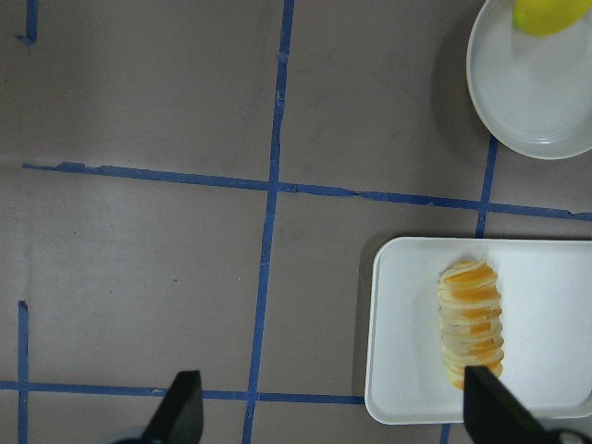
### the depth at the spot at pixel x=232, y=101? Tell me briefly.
The camera sees the spot at pixel x=232, y=101 at a depth of 43.5cm.

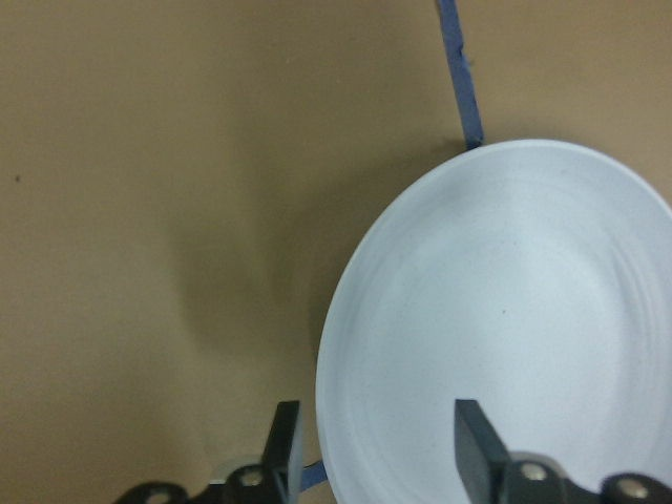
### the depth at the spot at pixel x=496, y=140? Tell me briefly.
The camera sees the spot at pixel x=496, y=140 at a depth of 22.6cm.

